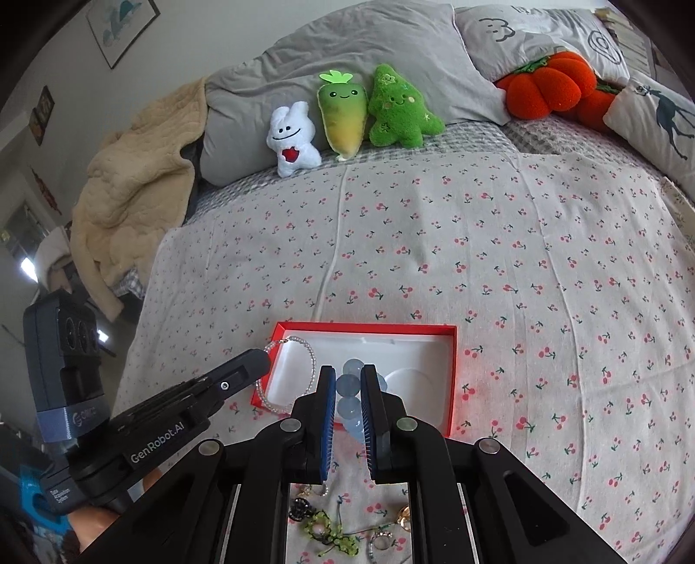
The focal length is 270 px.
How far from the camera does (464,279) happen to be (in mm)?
287

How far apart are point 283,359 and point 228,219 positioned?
1.207 ft

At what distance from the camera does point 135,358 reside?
481mm

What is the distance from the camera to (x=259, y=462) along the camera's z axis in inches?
2.33

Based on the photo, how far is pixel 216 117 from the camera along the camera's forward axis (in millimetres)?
593

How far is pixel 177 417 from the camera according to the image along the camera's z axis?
0.10 meters

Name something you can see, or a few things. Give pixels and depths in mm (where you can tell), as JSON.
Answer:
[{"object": "clear bead bracelet", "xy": [300, 372]}, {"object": "red box", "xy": [451, 382], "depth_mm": 196}]

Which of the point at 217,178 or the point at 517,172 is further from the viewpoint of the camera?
the point at 217,178

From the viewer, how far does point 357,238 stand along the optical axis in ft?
1.24

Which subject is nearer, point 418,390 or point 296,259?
point 418,390

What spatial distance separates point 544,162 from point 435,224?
0.26m

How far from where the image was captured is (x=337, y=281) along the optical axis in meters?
0.34

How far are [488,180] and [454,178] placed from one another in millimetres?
53

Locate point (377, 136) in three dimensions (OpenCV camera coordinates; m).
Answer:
(0.062, -0.361, 0.491)

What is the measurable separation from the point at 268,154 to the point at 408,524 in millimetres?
790

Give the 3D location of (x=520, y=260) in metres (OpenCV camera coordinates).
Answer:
(0.212, -0.056, 0.279)

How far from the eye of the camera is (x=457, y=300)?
0.888 ft

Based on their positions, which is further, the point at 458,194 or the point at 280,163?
the point at 280,163
